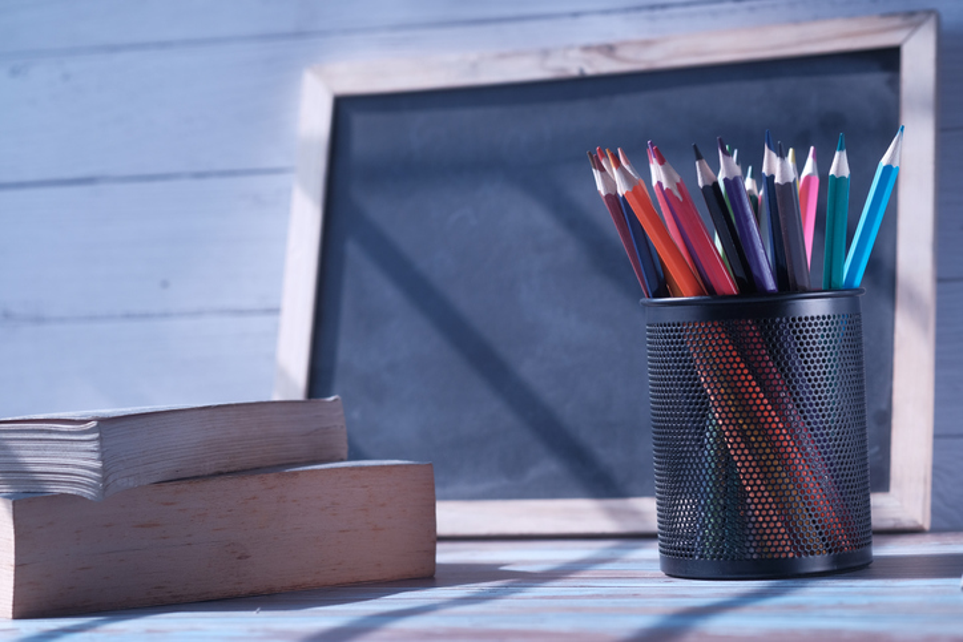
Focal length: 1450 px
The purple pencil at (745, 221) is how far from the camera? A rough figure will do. 52 cm
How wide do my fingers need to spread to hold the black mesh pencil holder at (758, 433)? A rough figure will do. 8 cm
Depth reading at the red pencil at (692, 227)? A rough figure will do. 52 cm
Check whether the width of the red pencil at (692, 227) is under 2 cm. yes
